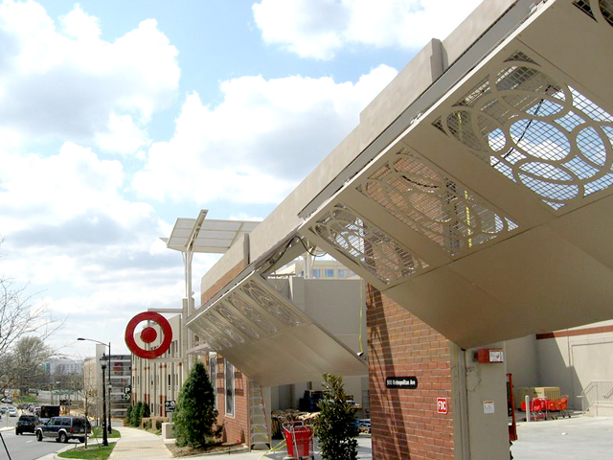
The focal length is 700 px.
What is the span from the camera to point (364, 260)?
9.23m

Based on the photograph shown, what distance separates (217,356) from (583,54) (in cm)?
2559

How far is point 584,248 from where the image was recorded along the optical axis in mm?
6117

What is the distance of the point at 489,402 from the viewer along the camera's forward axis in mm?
9469

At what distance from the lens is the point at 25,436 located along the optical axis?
49.6m

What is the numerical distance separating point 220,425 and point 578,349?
18904 mm

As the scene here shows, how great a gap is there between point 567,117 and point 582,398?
32.0 meters

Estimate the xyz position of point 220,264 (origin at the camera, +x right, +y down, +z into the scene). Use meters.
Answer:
(-3.29, 1.31, 27.08)

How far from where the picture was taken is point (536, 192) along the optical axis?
5.89 metres

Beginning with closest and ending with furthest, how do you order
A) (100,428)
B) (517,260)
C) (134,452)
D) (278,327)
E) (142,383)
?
(517,260)
(278,327)
(134,452)
(100,428)
(142,383)

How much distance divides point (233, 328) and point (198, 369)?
829 centimetres

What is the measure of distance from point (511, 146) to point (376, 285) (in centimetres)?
430

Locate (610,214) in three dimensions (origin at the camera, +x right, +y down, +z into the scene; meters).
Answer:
(2.39, -0.12, 5.55)

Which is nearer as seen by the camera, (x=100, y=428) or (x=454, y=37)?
(x=454, y=37)

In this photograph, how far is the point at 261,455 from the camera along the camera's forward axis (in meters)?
21.5

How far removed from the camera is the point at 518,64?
480cm

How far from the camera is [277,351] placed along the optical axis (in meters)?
17.9

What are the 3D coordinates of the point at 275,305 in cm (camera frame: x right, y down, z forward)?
(-67, 162, 1516)

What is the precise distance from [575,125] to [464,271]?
9.71 ft

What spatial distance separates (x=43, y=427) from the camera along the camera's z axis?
4438 centimetres

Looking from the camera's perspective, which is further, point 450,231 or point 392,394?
point 392,394

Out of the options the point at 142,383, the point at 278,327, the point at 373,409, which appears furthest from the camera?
the point at 142,383

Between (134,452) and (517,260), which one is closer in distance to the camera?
(517,260)
